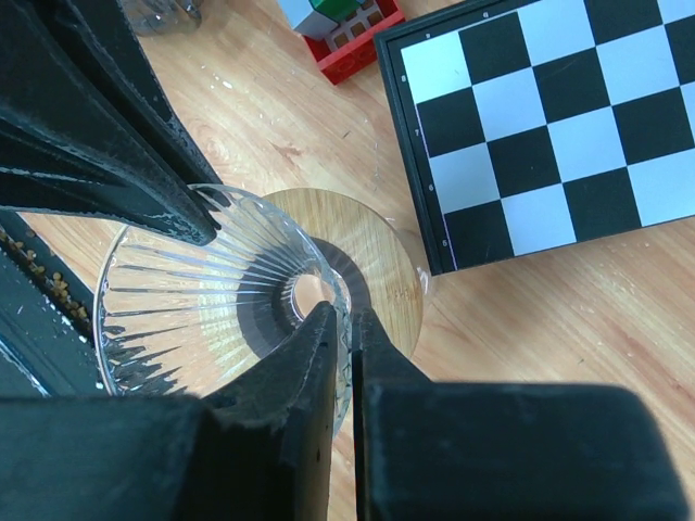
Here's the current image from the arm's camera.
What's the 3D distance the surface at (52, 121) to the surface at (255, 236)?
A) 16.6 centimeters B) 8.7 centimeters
B
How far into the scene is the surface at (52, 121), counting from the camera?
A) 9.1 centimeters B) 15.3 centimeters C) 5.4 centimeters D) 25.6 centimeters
A
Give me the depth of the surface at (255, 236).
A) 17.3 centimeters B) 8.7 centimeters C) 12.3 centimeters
A
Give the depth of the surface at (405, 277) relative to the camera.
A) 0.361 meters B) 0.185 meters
B
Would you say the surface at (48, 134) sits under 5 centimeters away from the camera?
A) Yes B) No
B
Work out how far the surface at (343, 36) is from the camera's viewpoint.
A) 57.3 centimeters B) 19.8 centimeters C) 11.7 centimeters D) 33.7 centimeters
D
